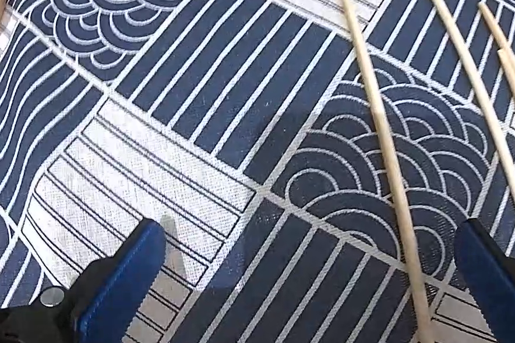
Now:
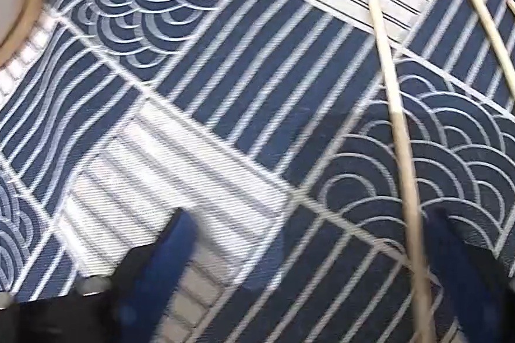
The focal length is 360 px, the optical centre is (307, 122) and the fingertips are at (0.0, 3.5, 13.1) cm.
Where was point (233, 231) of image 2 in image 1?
[199, 229]
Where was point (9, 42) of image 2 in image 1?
out of view
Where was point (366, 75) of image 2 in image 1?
[327, 71]
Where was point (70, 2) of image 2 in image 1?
[31, 4]
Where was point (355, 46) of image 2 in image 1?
[315, 43]
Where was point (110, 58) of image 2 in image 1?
[70, 59]
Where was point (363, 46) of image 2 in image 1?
[324, 42]
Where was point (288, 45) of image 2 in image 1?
[249, 43]
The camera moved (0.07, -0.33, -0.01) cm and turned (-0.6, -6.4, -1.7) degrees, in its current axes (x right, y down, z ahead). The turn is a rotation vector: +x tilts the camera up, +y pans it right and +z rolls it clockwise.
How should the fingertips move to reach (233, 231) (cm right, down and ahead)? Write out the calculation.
Match in image 1: (199, 229)
Lens distortion: too large to triangulate
Depth ~ 12.0 cm
Right of the camera ~ -2.6 cm
Down from the camera ~ 3.8 cm
Offset = (right, down, depth) - fingertips = (-2.6, 3.8, 12.0) - (0.0, 3.5, 13.1) = (-2.6, 0.3, -1.1) cm
Between the fingers? maybe
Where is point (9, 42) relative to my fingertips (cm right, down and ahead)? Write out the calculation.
Match in image 1: out of view, so can't triangulate
Depth ~ 14.2 cm
Right of the camera ~ -16.3 cm
Down from the camera ~ -4.4 cm
Offset = (right, down, depth) - fingertips = (-16.3, -4.4, 14.2) - (0.0, 3.5, 13.1) = (-16.3, -7.9, 1.1) cm
Between the fingers? no
